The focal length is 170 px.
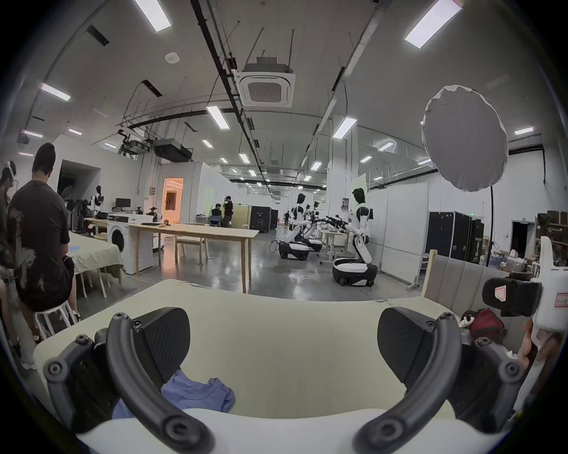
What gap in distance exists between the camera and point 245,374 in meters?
0.402

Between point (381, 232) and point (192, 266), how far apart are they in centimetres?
375.9

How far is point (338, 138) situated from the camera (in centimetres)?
430.6

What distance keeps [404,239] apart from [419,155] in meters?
6.959

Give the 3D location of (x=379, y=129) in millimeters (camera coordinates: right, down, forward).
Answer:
(3866, -3999, 5387)

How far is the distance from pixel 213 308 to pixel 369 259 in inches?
95.17

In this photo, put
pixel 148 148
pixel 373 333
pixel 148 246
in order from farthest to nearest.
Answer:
pixel 148 148 > pixel 148 246 > pixel 373 333

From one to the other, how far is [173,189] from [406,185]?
833.7 centimetres

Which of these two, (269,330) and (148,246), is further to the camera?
(148,246)

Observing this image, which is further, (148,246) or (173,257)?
(173,257)

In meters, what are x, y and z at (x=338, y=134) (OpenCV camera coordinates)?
(1.504, -2.579, 4.066)

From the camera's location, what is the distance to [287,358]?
0.501m

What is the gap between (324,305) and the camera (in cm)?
95.0

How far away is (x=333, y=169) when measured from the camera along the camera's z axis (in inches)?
227.01

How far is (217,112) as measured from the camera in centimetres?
326.0

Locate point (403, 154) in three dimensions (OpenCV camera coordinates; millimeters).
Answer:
(5792, -3582, 6381)

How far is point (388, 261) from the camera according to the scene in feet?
9.411

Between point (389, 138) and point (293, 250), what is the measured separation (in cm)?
662.8

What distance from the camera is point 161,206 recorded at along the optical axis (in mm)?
6181

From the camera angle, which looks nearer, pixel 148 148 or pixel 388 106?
pixel 388 106

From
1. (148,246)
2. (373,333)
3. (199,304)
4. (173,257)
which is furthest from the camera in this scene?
(173,257)

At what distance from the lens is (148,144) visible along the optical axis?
195.35 inches

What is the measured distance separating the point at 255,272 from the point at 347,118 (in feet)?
12.856
